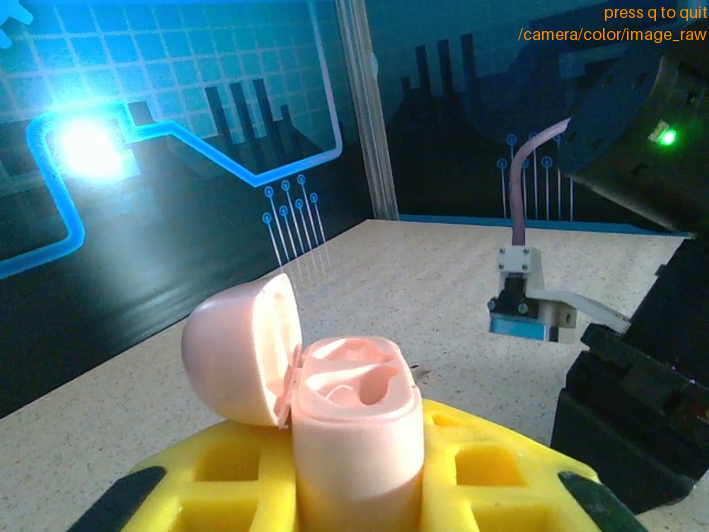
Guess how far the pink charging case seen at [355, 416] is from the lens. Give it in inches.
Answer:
2.3 inches
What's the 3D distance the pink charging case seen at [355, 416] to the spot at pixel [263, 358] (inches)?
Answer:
0.6 inches
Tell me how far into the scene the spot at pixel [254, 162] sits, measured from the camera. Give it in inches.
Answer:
26.9 inches
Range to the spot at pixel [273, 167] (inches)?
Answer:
28.0 inches
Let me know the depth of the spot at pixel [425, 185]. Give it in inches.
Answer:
33.2 inches
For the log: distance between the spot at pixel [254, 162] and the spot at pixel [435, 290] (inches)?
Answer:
13.9 inches
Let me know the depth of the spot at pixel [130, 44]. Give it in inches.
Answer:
20.9 inches
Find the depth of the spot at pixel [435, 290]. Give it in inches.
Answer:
21.5 inches
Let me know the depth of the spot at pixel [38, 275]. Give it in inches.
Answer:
19.0 inches
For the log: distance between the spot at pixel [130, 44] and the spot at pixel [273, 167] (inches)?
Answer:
10.2 inches
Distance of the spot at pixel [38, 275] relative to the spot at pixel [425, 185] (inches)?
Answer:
25.1 inches
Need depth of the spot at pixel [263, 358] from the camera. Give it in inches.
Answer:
2.5 inches
